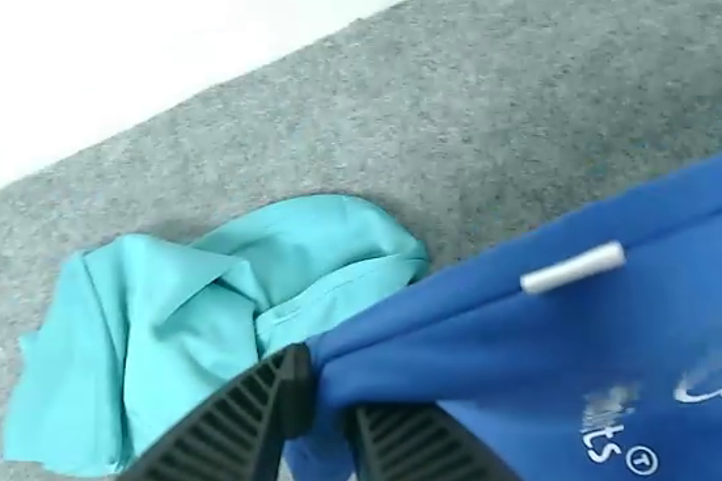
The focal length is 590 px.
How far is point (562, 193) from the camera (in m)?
0.311
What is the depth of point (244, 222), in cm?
34.8
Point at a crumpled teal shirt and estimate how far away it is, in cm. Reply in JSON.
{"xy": [194, 317], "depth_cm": 29.2}
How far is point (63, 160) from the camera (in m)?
0.408
